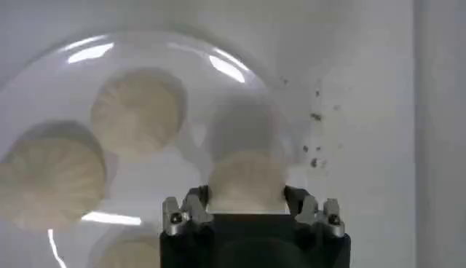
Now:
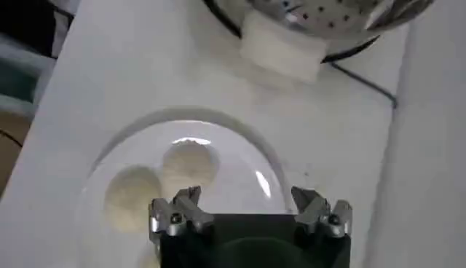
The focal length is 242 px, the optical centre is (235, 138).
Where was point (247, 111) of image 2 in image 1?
[216, 16]
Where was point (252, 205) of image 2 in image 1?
[251, 149]
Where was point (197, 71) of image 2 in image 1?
out of view
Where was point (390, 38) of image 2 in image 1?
out of view
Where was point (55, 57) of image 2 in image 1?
out of view
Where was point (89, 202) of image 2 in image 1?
out of view
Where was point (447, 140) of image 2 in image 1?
out of view
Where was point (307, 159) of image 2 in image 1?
[316, 73]
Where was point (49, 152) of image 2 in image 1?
out of view
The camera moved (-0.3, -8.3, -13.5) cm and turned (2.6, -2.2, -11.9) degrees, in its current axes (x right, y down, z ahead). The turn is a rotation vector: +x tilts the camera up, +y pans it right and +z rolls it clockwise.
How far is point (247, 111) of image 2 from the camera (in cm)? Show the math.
Match in image 1: (216, 16)
Lens distortion: small
Without the rotation = (216, 16) rotated by (-2.6, 2.2, 11.9) degrees = (249, 29)
Shift in y = 29 - 111 = -82 px
Pixels from centre = 29 - 138 = -109 px
Depth = (focal length * move down - pixels from centre * move ahead) / shift = (242 * (-8.3) - (-109) * (-13.5)) / (-82) = (-2008.6 - 1471.5) / (-82) = -3480.1 / (-82) = 42.4 cm
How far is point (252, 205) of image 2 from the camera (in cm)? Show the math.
Match in image 1: (251, 149)
Lens distortion: small
Without the rotation = (251, 149) rotated by (-2.6, 2.2, 11.9) degrees = (257, 164)
Shift in y = 164 - 205 = -41 px
Pixels from centre = 164 - 138 = 26 px
Depth = (focal length * move down - pixels from centre * move ahead) / shift = (242 * (-8.3) - 26 * (-13.5)) / (-41) = (-2008.6 - (-351)) / (-41) = -1657.6 / (-41) = 40.4 cm
